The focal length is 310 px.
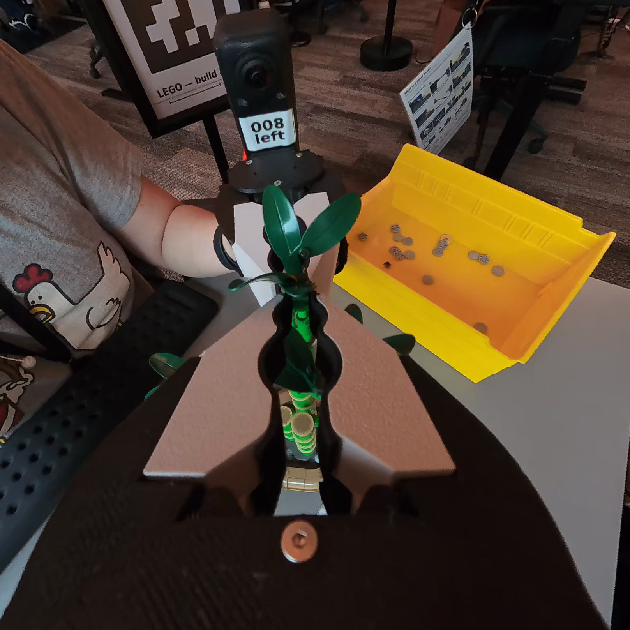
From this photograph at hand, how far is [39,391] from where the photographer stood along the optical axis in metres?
0.36

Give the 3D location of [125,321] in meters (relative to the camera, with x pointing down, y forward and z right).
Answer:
(0.009, 0.420, -0.259)

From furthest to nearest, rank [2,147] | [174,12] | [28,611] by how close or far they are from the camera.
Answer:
[174,12] > [2,147] > [28,611]

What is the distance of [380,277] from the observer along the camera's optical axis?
358 mm

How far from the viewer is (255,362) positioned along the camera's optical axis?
0.09 metres

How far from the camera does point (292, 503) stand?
1.053 feet

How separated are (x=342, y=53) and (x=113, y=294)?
2915 millimetres

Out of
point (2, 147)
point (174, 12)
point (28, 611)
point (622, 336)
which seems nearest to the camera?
point (28, 611)

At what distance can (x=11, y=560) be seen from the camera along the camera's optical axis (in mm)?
299

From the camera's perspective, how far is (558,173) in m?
1.64

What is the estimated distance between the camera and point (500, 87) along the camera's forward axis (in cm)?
161.8

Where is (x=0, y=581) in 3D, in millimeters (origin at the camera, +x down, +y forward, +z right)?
(261, 291, -308)

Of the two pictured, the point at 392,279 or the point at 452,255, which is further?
the point at 452,255

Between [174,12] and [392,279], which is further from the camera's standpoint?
[174,12]

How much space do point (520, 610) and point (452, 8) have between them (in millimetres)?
3021

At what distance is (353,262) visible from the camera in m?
0.38

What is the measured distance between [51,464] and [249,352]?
386mm

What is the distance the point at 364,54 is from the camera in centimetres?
227.4

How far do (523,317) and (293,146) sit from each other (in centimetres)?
36.2

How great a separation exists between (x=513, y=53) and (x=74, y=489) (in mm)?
1904

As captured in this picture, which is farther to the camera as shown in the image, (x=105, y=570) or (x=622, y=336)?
(x=622, y=336)

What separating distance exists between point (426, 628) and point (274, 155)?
0.27 metres

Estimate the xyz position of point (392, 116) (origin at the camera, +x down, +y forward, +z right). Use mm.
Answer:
(-1230, 1996, 474)
